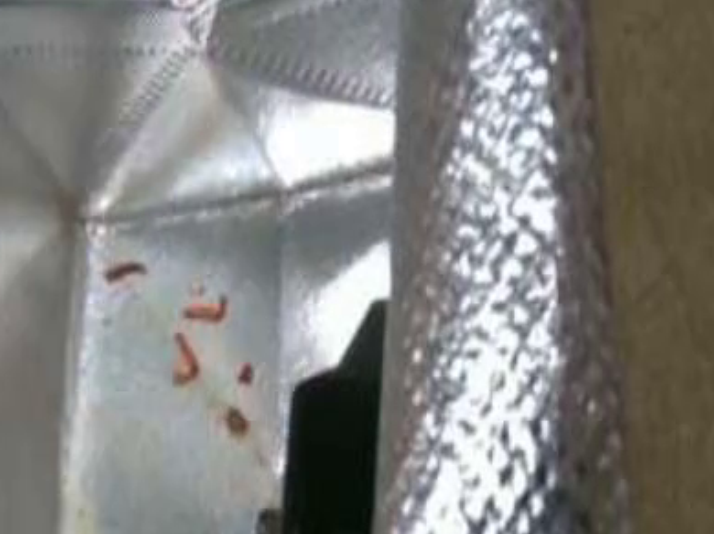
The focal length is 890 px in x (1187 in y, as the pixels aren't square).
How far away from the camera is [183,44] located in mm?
278

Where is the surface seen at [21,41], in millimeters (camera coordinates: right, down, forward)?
(-107, -54, 283)

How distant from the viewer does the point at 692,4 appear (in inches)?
25.17

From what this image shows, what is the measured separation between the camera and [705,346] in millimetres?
516

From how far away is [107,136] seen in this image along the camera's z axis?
312 mm

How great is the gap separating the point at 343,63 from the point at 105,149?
0.098 meters

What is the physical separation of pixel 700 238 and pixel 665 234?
0.067ft

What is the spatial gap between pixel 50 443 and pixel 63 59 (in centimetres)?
10.0

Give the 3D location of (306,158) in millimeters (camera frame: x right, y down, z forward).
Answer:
(-17, -27, 304)

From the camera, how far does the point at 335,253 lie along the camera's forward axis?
306mm

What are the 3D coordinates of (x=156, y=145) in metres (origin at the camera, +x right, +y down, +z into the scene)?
(-0.071, -0.032, 0.314)

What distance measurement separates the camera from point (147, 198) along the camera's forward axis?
13.14 inches

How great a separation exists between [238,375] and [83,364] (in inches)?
2.48

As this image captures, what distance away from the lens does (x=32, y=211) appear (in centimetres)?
32.0

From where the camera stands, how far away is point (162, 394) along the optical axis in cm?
30.8

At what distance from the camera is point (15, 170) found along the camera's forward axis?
31.2 centimetres
